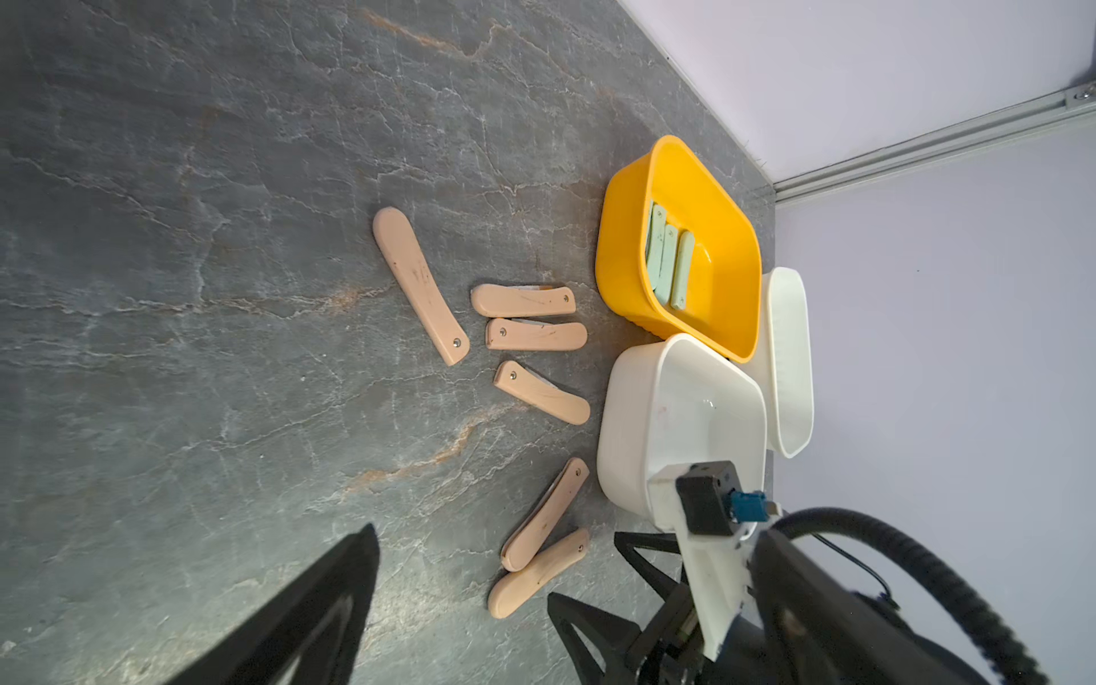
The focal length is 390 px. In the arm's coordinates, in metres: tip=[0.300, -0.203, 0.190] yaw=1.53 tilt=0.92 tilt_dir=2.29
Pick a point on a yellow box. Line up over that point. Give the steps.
Yellow box: at (668, 177)
Where the gripper would land: (343, 459)
Gap right in the picture ~ 0.277 m
Gap up in the picture ~ 0.238 m
Picture right, in the arm's axes = (cos(yaw), sin(yaw)) = (cos(1.53), sin(1.53)) = (0.041, 0.999)
Picture up, in the arm's axes = (-sin(yaw), cos(yaw)) = (-0.999, 0.041)
Move = gap right * picture right + gap up * picture up = 0.277 * (0.041, 0.999) + 0.238 * (-0.999, 0.041) = (-0.226, 0.286) m
Goal = tip + move = (0.300, -0.203) + (-0.226, 0.286) = (0.074, 0.083) m
Distance to move = sqrt((-0.226)**2 + 0.286**2) = 0.365 m
Already lined up (within 0.02 m)? 0.365 >= 0.02, so no
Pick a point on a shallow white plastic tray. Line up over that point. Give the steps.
Shallow white plastic tray: at (683, 401)
Where the gripper would land: (343, 459)
Gap right in the picture ~ 0.364 m
Gap up in the picture ~ 0.022 m
Picture right, in the arm's axes = (cos(yaw), sin(yaw)) = (cos(1.53), sin(1.53)) = (0.041, 0.999)
Picture up, in the arm's axes = (-sin(yaw), cos(yaw)) = (-0.999, 0.041)
Move = gap right * picture right + gap up * picture up = 0.364 * (0.041, 0.999) + 0.022 * (-0.999, 0.041) = (-0.007, 0.365) m
Goal = tip + move = (0.300, -0.203) + (-0.007, 0.365) = (0.293, 0.162) m
Distance to move = sqrt((-0.007)**2 + 0.365**2) = 0.365 m
Already lined up (within 0.02 m)? 0.365 >= 0.02, so no
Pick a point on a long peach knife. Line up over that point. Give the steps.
Long peach knife: at (394, 232)
Where the gripper would land: (343, 459)
Gap right in the picture ~ 0.017 m
Gap up in the picture ~ 0.126 m
Picture right, in the arm's axes = (cos(yaw), sin(yaw)) = (cos(1.53), sin(1.53)) = (0.041, 0.999)
Picture up, in the arm's axes = (-sin(yaw), cos(yaw)) = (-0.999, 0.041)
Move = gap right * picture right + gap up * picture up = 0.017 * (0.041, 0.999) + 0.126 * (-0.999, 0.041) = (-0.125, 0.022) m
Goal = tip + move = (0.300, -0.203) + (-0.125, 0.022) = (0.175, -0.181) m
Distance to move = sqrt((-0.125)**2 + 0.022**2) = 0.127 m
Already lined up (within 0.02 m)? 0.127 >= 0.02, so no
